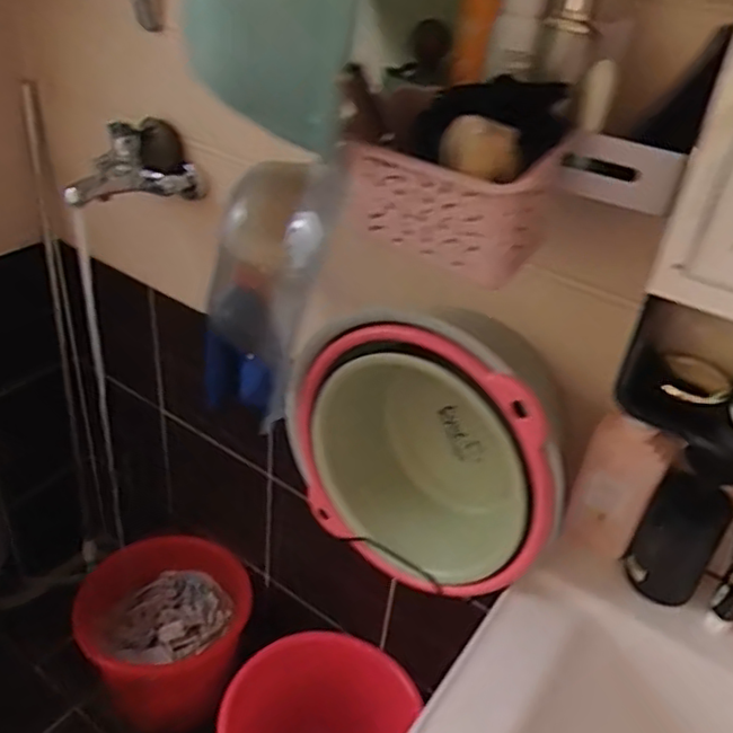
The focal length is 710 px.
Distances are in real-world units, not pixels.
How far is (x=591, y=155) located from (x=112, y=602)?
140.1 cm

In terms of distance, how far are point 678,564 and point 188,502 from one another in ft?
3.69

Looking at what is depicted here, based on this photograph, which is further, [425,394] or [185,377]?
[185,377]

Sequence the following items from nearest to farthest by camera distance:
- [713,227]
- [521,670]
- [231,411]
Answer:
[713,227] < [521,670] < [231,411]

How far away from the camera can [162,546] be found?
1611 millimetres

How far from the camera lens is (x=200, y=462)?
62.27 inches

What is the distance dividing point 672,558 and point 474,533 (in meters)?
0.28

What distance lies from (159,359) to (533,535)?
919 millimetres

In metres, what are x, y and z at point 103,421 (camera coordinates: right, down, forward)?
(-0.582, 0.121, 1.559)

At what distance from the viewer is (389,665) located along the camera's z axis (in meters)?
1.43

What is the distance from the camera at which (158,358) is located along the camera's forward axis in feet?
4.77

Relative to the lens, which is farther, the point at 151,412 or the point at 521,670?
the point at 151,412

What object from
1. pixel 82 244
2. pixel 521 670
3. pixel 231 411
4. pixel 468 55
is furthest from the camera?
pixel 231 411

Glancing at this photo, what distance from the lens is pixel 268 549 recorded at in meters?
1.55

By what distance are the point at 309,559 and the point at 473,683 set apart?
0.84 meters

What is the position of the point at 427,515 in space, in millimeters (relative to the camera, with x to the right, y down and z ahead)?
(90, 219, 1032)

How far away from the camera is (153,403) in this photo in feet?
4.98

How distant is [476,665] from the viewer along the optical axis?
30.30 inches

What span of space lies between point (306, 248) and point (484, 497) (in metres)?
0.45

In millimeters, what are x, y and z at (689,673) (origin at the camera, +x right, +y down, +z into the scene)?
(371, 353, 811)

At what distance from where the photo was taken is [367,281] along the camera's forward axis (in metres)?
0.84

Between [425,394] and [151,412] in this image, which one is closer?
[425,394]

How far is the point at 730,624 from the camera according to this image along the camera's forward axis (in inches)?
32.34
